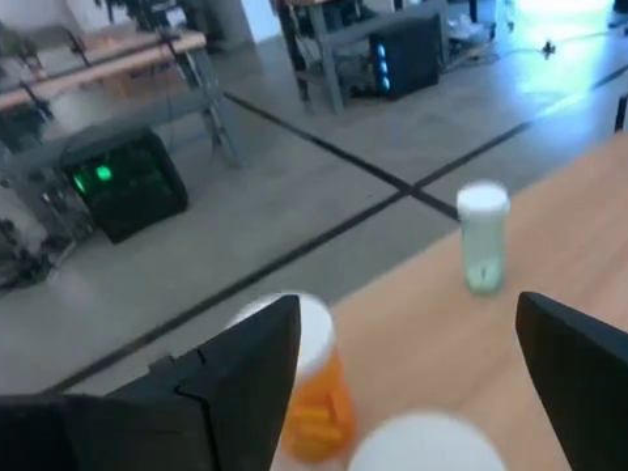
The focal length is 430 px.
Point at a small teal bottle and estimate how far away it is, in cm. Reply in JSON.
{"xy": [483, 204], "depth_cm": 21.9}
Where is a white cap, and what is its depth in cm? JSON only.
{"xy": [424, 440], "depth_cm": 11.5}
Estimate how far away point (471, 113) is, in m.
2.803
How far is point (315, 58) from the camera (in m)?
3.306
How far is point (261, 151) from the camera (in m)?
2.938
